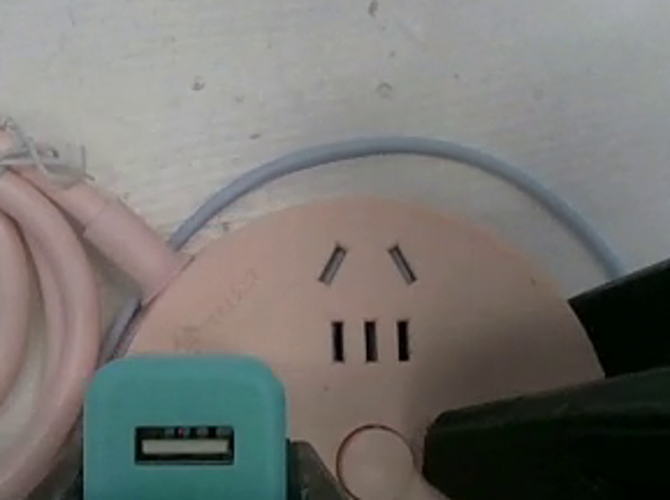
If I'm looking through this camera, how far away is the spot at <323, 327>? 16 centimeters
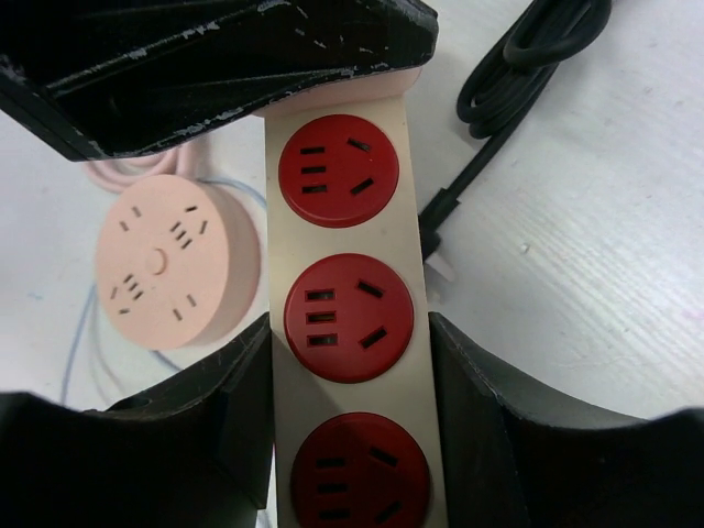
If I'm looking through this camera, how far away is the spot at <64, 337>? 31 centimeters
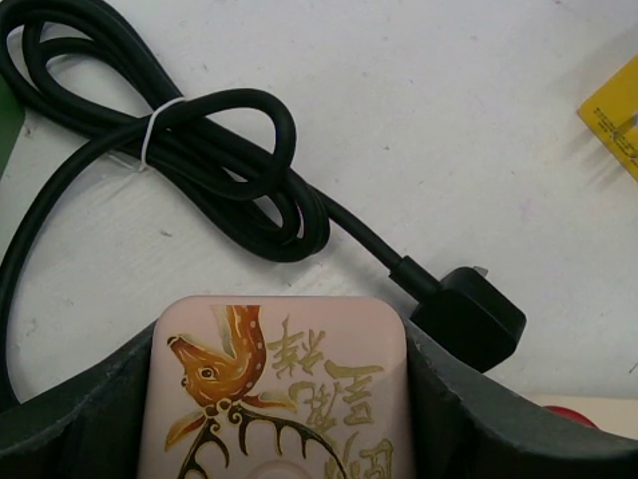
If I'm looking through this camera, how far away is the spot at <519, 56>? 28 centimeters
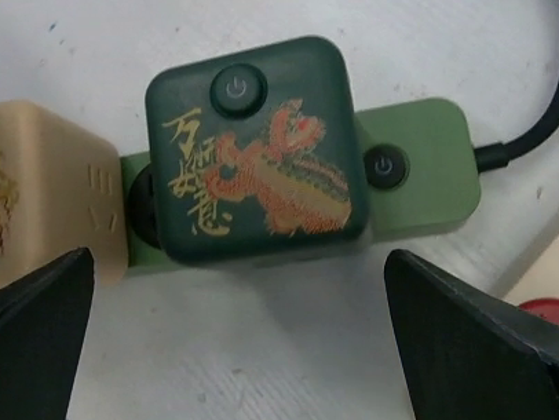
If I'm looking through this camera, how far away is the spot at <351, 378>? 21 centimeters
